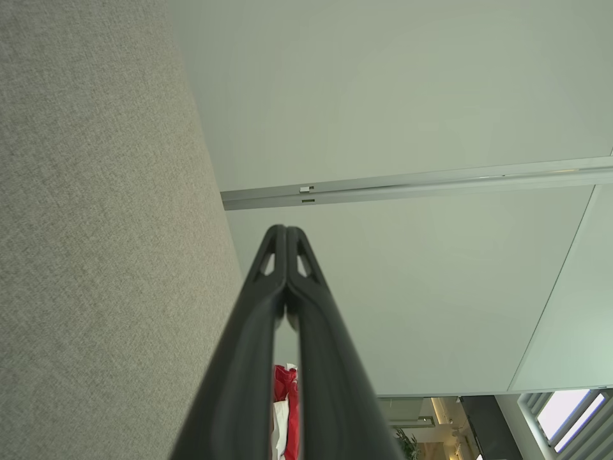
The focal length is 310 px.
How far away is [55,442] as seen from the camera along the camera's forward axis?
0.152 m

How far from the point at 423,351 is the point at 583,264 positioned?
0.500 metres

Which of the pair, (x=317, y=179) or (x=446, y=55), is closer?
(x=446, y=55)

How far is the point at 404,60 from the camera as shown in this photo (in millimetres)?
612

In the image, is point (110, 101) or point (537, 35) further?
point (537, 35)

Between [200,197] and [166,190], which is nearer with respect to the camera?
[166,190]

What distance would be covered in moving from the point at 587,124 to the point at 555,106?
0.302 feet

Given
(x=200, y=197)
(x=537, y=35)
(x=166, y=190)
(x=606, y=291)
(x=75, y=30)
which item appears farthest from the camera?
(x=606, y=291)

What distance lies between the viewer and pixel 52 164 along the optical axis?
0.152 metres

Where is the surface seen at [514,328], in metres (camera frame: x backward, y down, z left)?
(-0.996, 0.295, -0.627)

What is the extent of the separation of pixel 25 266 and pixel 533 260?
3.436ft

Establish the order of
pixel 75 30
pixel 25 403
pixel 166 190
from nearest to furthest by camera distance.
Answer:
pixel 25 403 < pixel 75 30 < pixel 166 190

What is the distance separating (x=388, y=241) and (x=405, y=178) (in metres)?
0.176

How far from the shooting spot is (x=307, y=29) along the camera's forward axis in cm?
58.1

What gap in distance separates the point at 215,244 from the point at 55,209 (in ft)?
0.761

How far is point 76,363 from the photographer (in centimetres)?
16.6

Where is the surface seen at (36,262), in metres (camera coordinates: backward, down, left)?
(-0.143, 0.017, 0.137)

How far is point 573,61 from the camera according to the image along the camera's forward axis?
2.035ft

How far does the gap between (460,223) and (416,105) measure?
314 mm

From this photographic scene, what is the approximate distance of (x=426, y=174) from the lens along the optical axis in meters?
0.735

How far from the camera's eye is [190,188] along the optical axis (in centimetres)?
31.9

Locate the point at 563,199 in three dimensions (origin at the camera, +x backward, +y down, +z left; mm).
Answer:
(-778, -74, -607)

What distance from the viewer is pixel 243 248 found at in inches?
34.46
